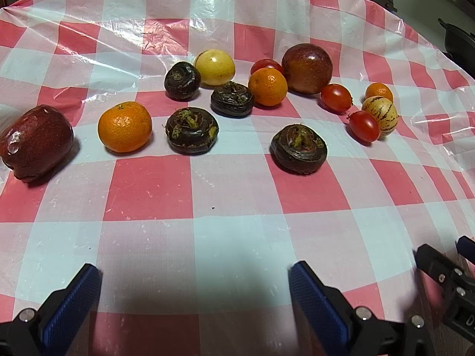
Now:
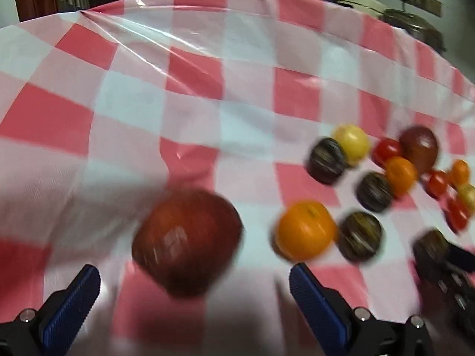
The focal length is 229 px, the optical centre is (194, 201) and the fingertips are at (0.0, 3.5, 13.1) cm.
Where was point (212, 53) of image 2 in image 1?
[93, 19]
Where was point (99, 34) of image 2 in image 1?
[13, 23]
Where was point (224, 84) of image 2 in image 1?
[99, 40]
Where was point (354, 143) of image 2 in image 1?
[213, 63]
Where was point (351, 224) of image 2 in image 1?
[174, 118]
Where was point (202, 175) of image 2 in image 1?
[70, 107]
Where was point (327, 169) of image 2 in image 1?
[177, 86]
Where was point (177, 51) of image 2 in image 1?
[65, 23]
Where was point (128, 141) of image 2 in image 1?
[14, 90]
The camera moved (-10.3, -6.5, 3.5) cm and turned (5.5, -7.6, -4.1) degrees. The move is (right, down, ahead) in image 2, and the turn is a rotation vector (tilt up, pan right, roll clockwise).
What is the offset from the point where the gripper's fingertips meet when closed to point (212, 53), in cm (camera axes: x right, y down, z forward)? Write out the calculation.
In image 1: (93, 19)
Lens distortion: too large to triangulate
Depth ≈ 20.3 cm
Right of the camera ≈ 1.9 cm
Down from the camera ≈ -15.6 cm
From the fingertips = (right, down, depth) − fingertips = (1.9, -15.6, 20.3) − (0.0, 3.5, 13.1) = (1.9, -19.1, 7.2) cm
If I closed now, would that point be between the fingertips? no
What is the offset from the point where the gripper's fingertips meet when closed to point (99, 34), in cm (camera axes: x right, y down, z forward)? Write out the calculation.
In image 1: (13, 23)
Lens distortion: too large to triangulate
Depth ≈ 17.7 cm
Right of the camera ≈ -10.0 cm
Down from the camera ≈ -17.5 cm
From the fingertips = (right, down, depth) − fingertips = (-10.0, -17.5, 17.7) − (0.0, 3.5, 13.1) = (-10.0, -21.0, 4.6) cm
If I closed now, would that point be between the fingertips? no
